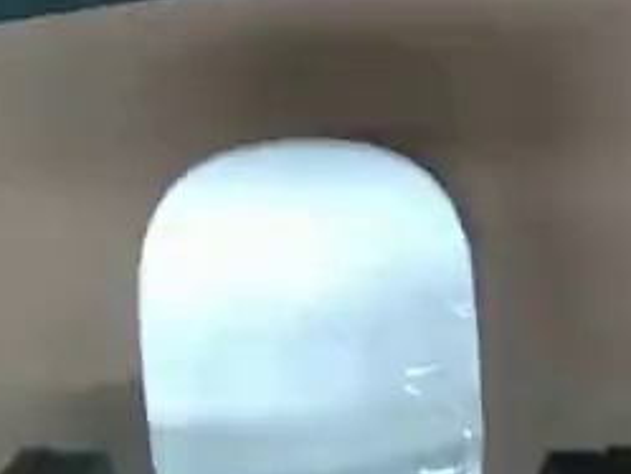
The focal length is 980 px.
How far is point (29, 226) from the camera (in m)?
0.181
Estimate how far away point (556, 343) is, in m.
0.181
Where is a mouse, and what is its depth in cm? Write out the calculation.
Location: (307, 335)
Edge pixels: (148, 418), (480, 397)
Size in pixels = √((480 − 148)² + (418 − 397)²) = 333 px
Real size ≈ 5.4 cm
Distance from the camera = focal length × real size / size in pixels = 980 × 5.4 / 333 = 15.9 cm
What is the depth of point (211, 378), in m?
0.158
